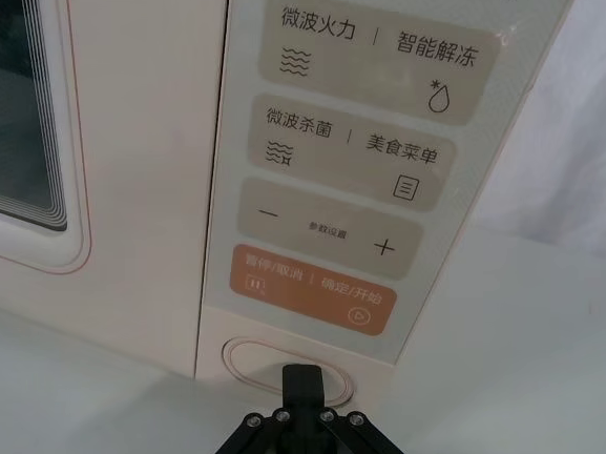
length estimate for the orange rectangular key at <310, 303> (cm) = 5.9
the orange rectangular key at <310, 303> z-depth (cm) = 14.9
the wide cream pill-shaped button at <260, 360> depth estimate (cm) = 17.2
